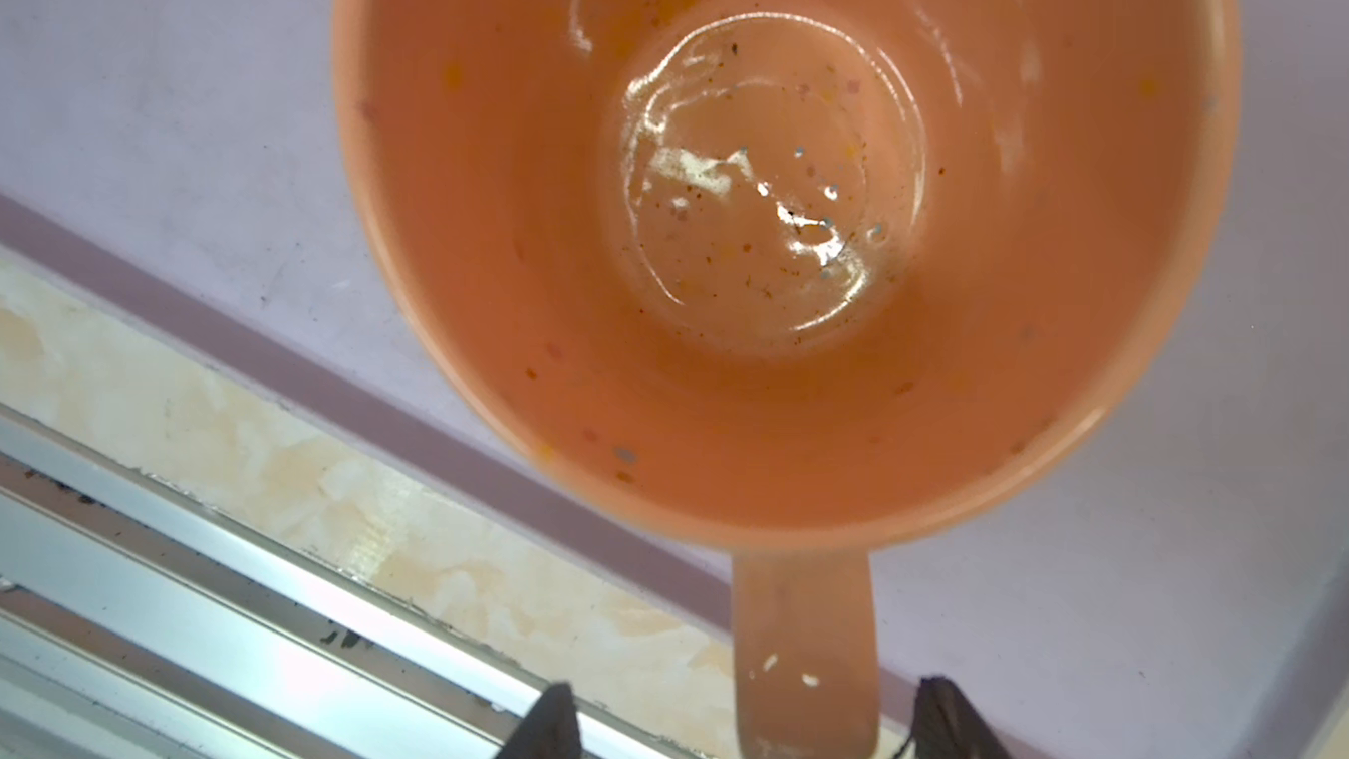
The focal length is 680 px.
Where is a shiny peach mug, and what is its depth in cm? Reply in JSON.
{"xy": [786, 41], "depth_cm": 14.0}
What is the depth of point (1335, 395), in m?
0.16
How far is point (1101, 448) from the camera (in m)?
0.17
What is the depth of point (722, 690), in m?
0.18
